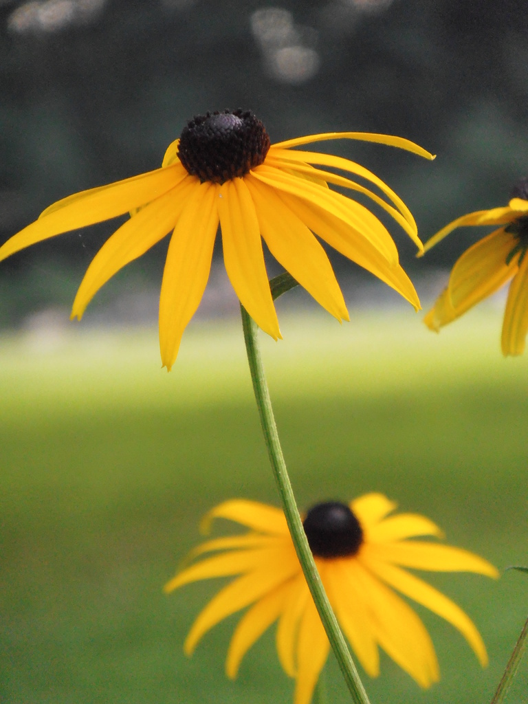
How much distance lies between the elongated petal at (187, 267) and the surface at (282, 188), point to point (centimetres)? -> 2.2 centimetres.
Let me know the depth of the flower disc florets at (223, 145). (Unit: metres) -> 0.198 metres.
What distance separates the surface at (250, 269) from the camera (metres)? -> 0.177 metres.
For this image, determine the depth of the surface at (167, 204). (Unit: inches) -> 7.6 inches.
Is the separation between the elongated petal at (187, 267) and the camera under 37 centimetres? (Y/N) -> Y.
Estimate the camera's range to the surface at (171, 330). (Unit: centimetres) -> 17.2 centimetres.
